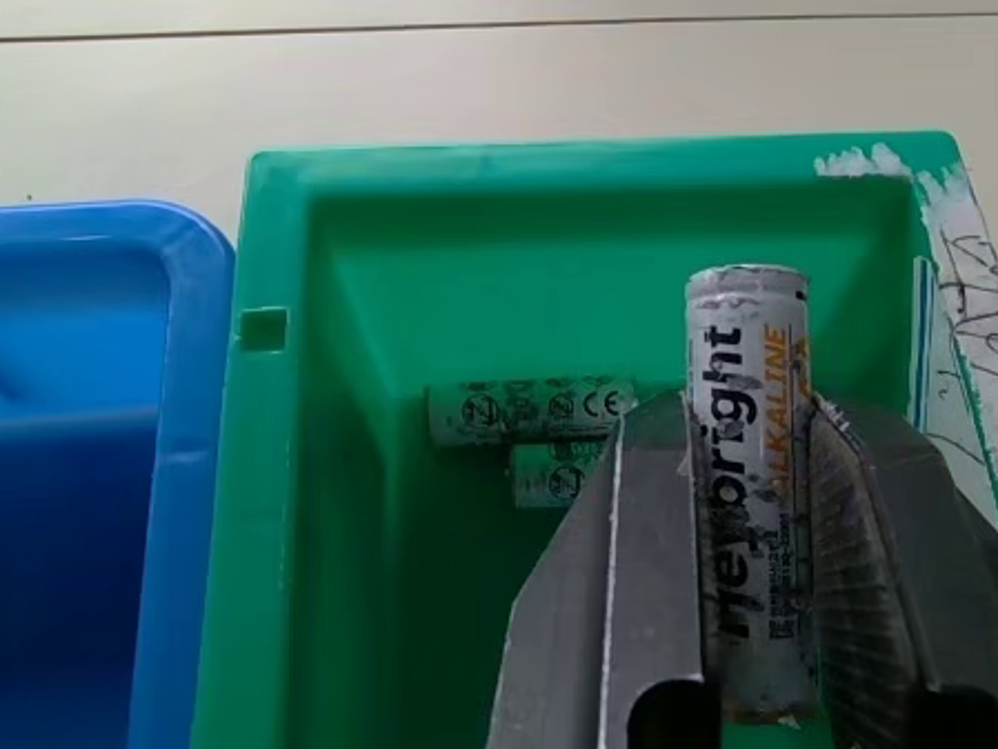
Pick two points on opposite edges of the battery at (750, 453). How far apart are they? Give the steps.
Real size ~ 4.5 cm
Opposite edges: (748, 265), (754, 718)
Apparent size = sqrt((754 - 748)**2 + (718 - 265)**2) = 453 px
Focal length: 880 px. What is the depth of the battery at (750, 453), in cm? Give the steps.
Depth = focal length * real size / apparent size = 880 * 4.5 / 453 = 8.7 cm
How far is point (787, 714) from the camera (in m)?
0.080
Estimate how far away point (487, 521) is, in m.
0.186
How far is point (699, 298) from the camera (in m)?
0.095
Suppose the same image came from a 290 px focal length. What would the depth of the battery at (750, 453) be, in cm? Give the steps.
Depth = focal length * real size / apparent size = 290 * 4.5 / 453 = 2.9 cm
